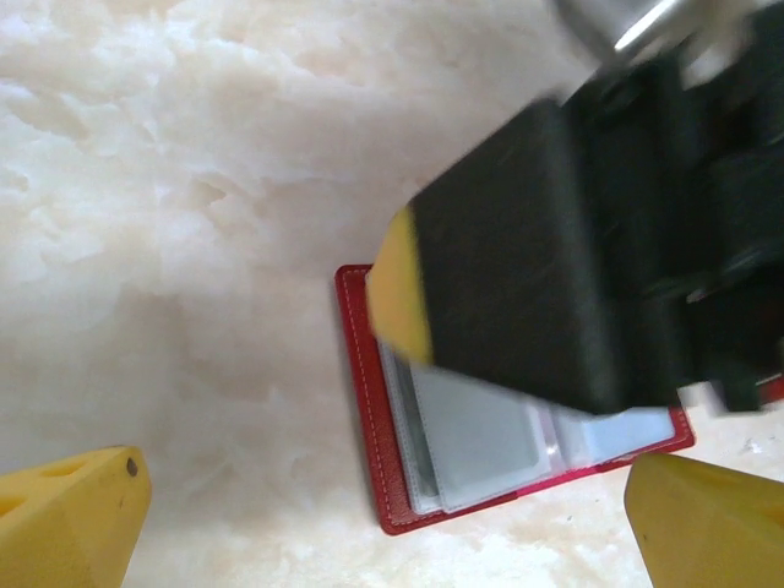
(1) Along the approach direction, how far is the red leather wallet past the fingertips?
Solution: Close to 2.1 in.
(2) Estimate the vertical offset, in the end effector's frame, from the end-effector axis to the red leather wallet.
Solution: Roughly 3.1 in down.
